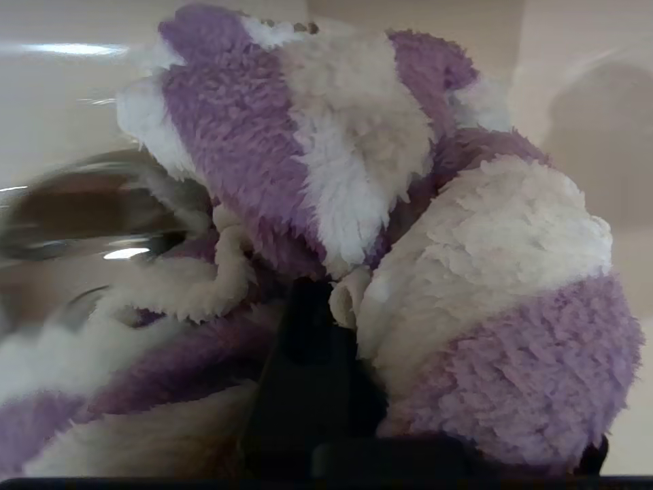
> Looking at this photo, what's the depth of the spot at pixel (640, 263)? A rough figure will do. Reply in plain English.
151 millimeters, roughly.
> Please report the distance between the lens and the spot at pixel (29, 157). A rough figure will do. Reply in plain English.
That's 137 millimeters.
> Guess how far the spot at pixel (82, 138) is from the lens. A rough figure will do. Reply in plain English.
140 millimeters.
